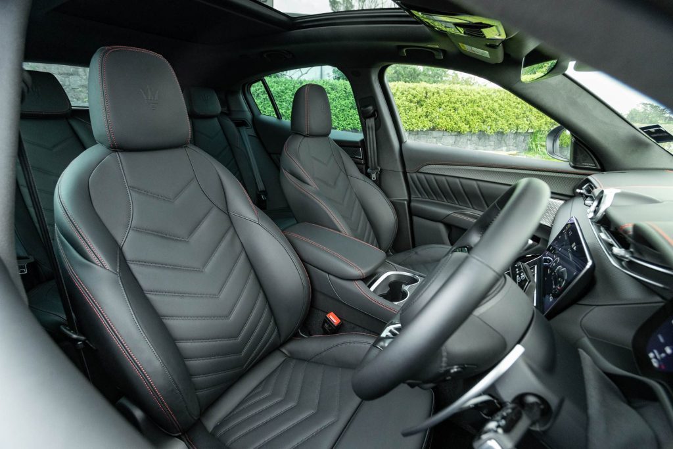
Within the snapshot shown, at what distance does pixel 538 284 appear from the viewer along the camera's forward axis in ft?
4.69

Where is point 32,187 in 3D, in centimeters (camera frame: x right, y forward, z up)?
(-82, 104, 10)

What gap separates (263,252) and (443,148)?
1.66 metres

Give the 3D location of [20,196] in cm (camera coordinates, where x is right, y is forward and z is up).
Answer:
(-159, 193, 14)

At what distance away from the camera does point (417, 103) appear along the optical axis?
278cm

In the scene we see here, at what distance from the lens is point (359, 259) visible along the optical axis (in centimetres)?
173

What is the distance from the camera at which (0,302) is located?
49 centimetres

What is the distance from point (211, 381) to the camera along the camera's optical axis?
1.20 m

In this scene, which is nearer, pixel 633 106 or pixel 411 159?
pixel 633 106

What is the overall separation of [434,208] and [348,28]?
1.27 meters

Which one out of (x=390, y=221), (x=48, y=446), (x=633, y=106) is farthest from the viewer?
(x=390, y=221)

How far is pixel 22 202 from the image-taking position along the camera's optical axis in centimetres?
193

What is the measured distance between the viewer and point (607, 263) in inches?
45.1

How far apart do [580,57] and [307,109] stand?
6.47 feet

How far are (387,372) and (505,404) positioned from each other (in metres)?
0.32

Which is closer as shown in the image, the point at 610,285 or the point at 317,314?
the point at 610,285

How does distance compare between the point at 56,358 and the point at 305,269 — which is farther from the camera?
the point at 305,269

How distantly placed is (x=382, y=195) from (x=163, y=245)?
1.62 m

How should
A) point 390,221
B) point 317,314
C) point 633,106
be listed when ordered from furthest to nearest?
point 390,221 → point 317,314 → point 633,106

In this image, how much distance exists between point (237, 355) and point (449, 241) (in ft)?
5.43

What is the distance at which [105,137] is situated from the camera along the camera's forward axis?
1.16m

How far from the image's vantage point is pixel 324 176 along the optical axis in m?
2.28

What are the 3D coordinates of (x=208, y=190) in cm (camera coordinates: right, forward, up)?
(-46, 139, 12)
